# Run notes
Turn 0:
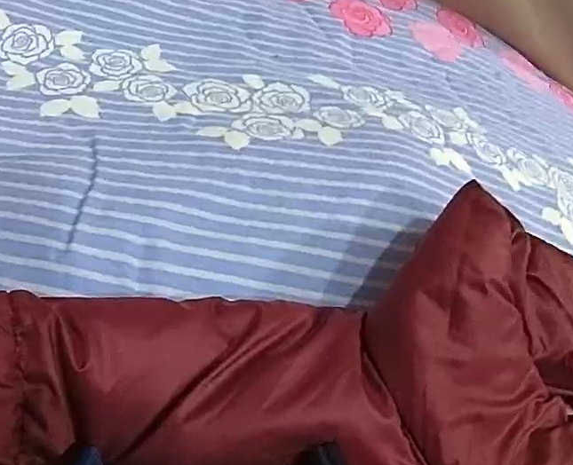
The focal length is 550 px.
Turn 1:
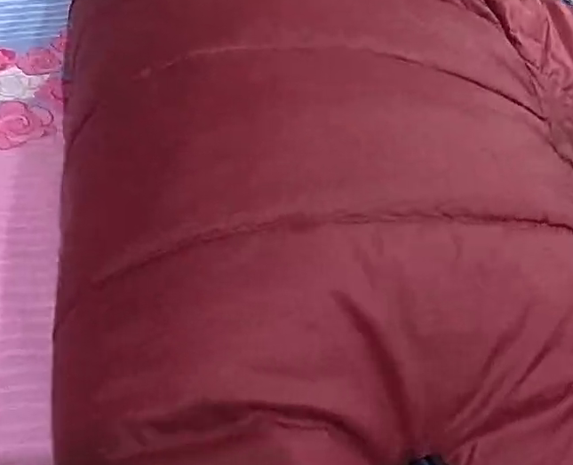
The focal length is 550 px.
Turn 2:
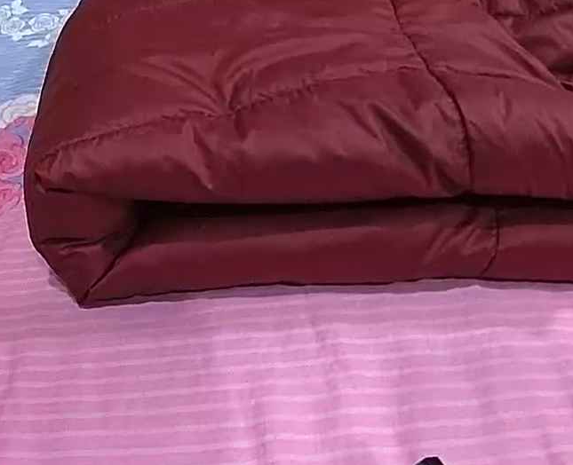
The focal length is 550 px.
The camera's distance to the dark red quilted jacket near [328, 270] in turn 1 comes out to eleven centimetres.
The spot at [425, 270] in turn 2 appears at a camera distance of eighteen centimetres.
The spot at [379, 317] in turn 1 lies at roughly eleven centimetres from the camera.
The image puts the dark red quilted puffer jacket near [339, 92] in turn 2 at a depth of sixteen centimetres.
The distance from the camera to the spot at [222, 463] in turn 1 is nine centimetres.
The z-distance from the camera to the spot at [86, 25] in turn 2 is twenty centimetres.
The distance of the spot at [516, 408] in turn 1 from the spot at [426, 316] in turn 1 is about four centimetres.
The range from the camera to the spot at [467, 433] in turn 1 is twelve centimetres.
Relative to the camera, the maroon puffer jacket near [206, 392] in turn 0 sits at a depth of eleven centimetres.
